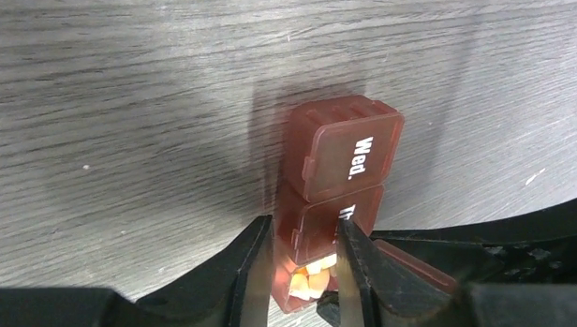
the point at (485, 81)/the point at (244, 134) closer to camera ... The point at (244, 134)
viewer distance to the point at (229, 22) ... 0.11 m
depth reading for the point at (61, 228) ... 0.11 m
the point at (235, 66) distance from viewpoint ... 0.12 m
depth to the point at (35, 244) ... 0.11 m
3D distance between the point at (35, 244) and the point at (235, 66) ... 0.07 m
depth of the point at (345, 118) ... 0.13 m
